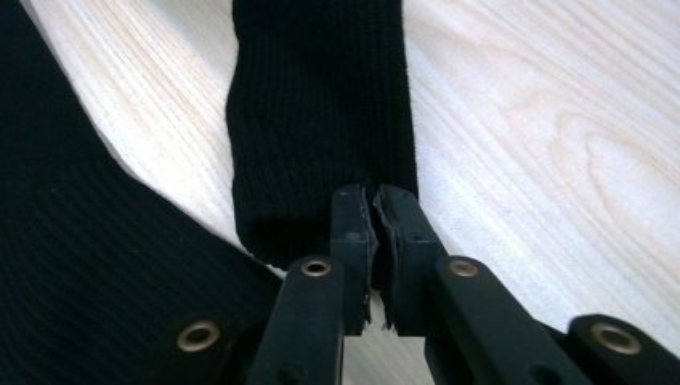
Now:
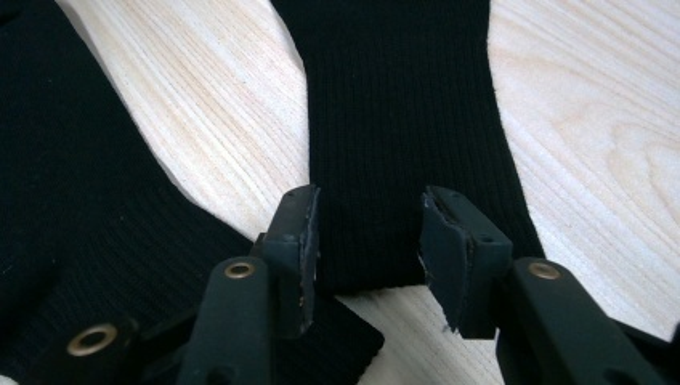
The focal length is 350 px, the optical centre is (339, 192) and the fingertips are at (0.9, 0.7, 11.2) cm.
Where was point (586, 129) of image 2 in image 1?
[532, 117]
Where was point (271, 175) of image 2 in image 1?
[217, 152]
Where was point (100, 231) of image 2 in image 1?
[29, 204]
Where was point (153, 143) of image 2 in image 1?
[94, 115]
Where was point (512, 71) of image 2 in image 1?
[465, 56]
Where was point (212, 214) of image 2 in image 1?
[154, 190]
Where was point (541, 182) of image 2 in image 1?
[485, 167]
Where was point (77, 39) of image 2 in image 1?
[14, 2]
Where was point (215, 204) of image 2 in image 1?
[157, 180]
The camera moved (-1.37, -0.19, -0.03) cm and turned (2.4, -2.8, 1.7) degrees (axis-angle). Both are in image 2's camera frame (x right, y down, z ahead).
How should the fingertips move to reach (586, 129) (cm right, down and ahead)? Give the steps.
Same point in image 1: (532, 117)
Lens distortion: small
Corrected for the turn = (532, 117) rotated by (-2.4, 2.8, -1.7) degrees = (551, 124)
Disparity in x = 551 − 586 = -35 px
Pixels from centre = 551 − 339 = 212 px
Depth = (focal length × move right − pixels from centre × move ahead) ÷ disparity = (350 × (-1.37) − 212 × (-0.03)) ÷ (-35) = (-479.5 − (-6.36)) ÷ (-35) = -473.14 ÷ (-35) = 13.5 cm
Right of the camera = (x − centre x) × depth ÷ focal length = (586 − 339) × 13.5 ÷ 350 = 9.5 cm
Down from the camera = (y − centre y) × depth ÷ focal length = (129 − 192) × 13.5 ÷ 350 = -2.4 cm
Offset = (right, down, depth) − fingertips = (9.5, -2.4, 13.5) − (0.9, 0.7, 11.2) = (8.6, -3.1, 2.3) cm
Is that point where the fingertips would close? no
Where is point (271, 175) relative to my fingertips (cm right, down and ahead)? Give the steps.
Same point in image 1: (217, 152)
Lens distortion: small
Corrected for the turn = (217, 152) rotated by (-2.4, 2.8, -1.7) degrees = (235, 171)
Disparity in x = 235 − 271 = -36 px
Pixels from centre = 235 − 339 = -104 px
Depth = (focal length × move right − pixels from centre × move ahead) ÷ disparity = (350 × (-1.37) − (-104) × (-0.03)) ÷ (-36) = (-479.5 − 3.12) ÷ (-36) = -482.62 ÷ (-36) = 13.4 cm
Right of the camera = (x − centre x) × depth ÷ focal length = (271 − 339) × 13.4 ÷ 350 = -2.6 cm
Down from the camera = (y − centre y) × depth ÷ focal length = (175 − 192) × 13.4 ÷ 350 = -0.7 cm
Offset = (right, down, depth) − fingertips = (-2.6, -0.7, 13.4) − (0.9, 0.7, 11.2) = (-3.5, -1.4, 2.2) cm
Is that point where the fingertips would close? no
